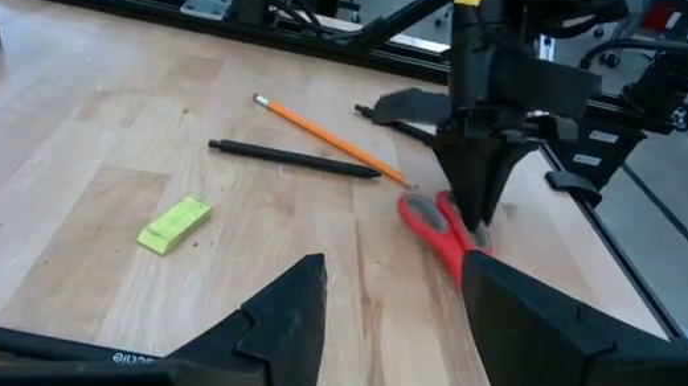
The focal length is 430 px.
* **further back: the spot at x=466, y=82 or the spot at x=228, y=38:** the spot at x=228, y=38
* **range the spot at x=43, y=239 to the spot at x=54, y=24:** 32.5cm
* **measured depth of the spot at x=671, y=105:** 61.7cm
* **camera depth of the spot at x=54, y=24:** 46.1cm
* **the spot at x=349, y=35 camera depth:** 56.4cm
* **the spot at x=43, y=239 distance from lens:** 25.2cm
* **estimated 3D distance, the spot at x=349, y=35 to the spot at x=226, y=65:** 17.5cm
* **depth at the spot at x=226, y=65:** 47.9cm
